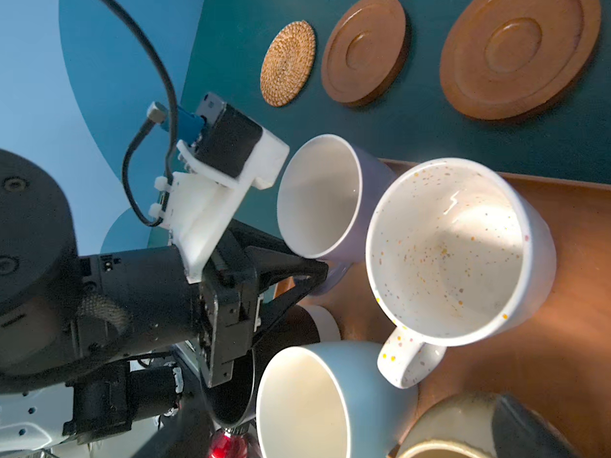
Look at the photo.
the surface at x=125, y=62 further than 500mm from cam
Yes

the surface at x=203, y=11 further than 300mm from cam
Yes

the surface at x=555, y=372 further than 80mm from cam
Yes

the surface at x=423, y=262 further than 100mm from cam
Yes

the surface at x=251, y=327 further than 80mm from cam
Yes

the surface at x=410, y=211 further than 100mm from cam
Yes

